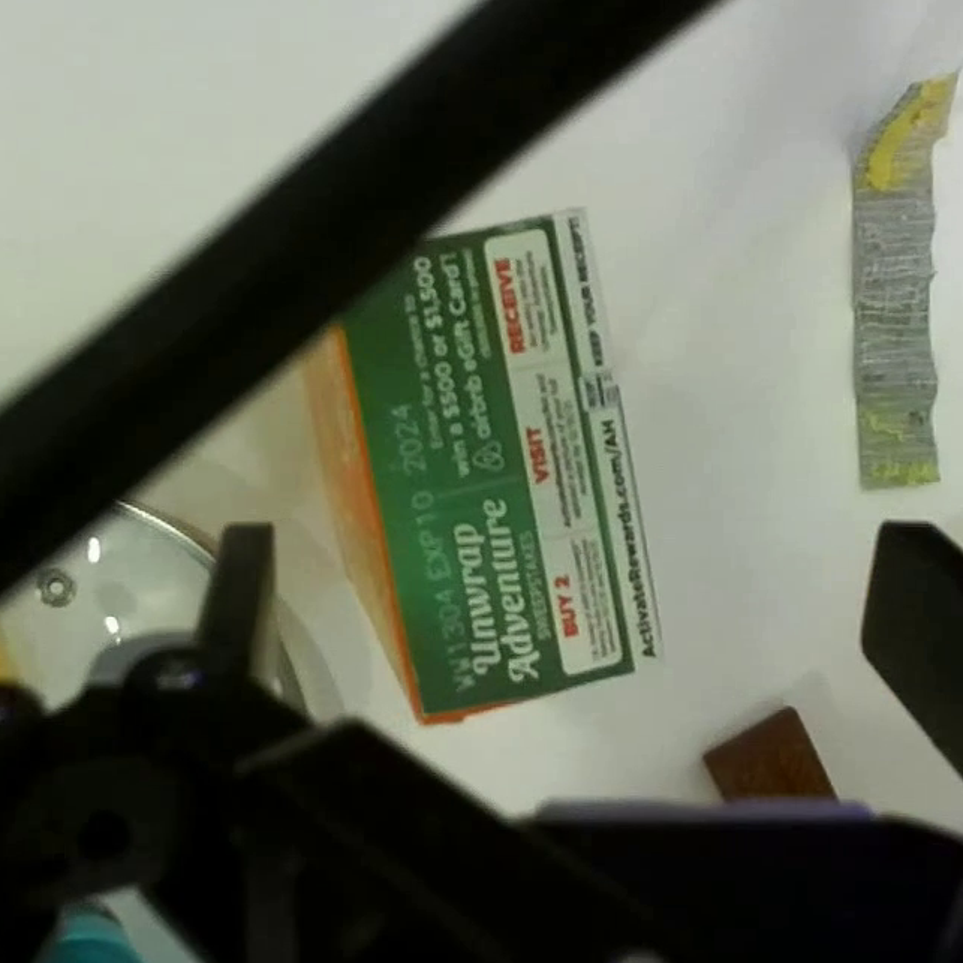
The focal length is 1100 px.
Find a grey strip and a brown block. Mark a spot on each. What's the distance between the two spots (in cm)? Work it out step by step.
Grey strip: at (896, 303), depth ≈ 34.1 cm
Brown block: at (767, 761), depth ≈ 35.0 cm
Gap across the image ≈ 14.9 cm
Depth gap = 35.0 - 34.1 = 0.9 cm
Straight-line distance = √(gap across the image² + depth gap²) = √(14.9² + 0.9²) = 14.9 cm
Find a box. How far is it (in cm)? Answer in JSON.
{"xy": [508, 482], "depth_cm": 20.9}
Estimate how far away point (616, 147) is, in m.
0.326
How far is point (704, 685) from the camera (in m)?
0.350
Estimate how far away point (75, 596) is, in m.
0.318
